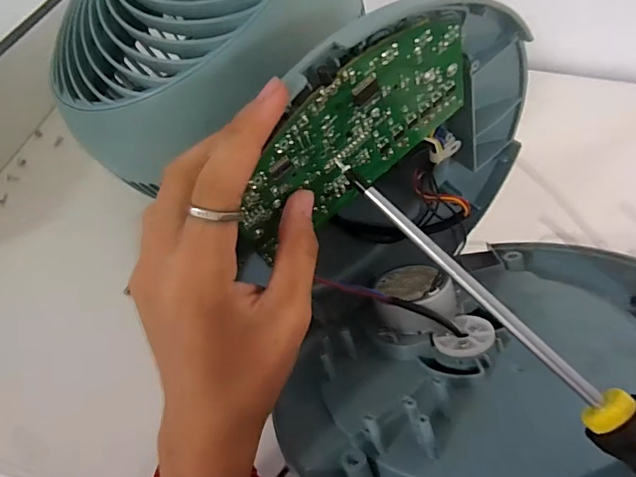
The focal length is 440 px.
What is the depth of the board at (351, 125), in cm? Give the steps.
Opposite edges: (239, 222), (462, 41)
Actual size ~ 14.6 cm
Apparent size = sqrt((462 - 239)**2 + (222 - 41)**2) = 287 px
Distance from the camera = focal length * actual size / apparent size = 440 * 14.6 / 287 = 22.4 cm
